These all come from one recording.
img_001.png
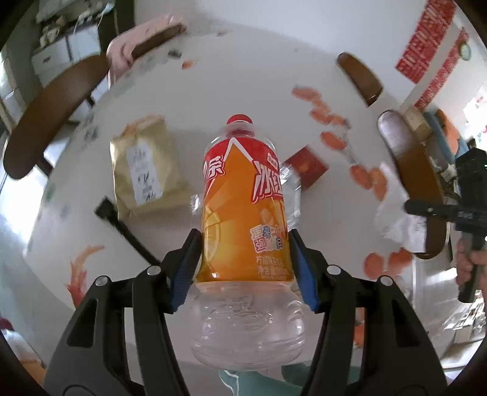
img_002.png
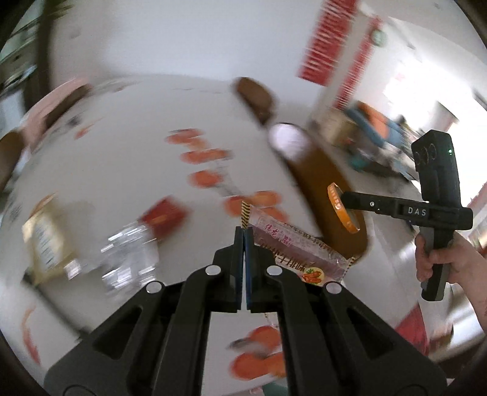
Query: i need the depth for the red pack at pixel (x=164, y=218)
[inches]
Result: approximately 10.6 inches
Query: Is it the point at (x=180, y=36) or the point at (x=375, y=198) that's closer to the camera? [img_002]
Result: the point at (x=375, y=198)
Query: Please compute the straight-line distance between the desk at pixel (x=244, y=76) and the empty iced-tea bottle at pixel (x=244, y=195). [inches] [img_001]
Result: approximately 17.5 inches
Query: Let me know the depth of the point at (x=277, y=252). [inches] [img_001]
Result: approximately 3.8 inches
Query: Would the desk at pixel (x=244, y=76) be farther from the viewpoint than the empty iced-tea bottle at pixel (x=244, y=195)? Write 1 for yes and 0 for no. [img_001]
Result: 1
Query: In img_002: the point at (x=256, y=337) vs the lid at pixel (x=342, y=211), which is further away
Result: the point at (x=256, y=337)
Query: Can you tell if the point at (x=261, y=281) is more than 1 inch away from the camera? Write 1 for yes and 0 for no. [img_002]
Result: 1
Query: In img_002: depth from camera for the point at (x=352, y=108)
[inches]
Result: approximately 101.9 inches
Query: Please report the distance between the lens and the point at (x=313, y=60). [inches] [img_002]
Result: approximately 39.5 inches
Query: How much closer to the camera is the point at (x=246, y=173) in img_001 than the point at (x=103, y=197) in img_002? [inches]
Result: 6.7 inches
